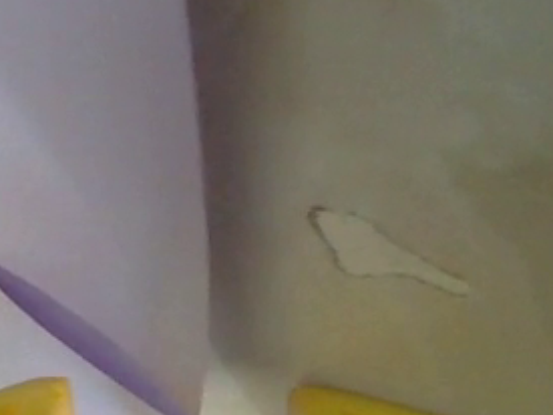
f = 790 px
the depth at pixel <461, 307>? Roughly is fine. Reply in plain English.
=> From where the picture was taken, pixel <461, 307> is about 8 centimeters away.
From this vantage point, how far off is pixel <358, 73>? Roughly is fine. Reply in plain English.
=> From the lens, pixel <358, 73> is about 7 centimeters away.
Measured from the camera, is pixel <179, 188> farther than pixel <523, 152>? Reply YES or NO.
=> YES.
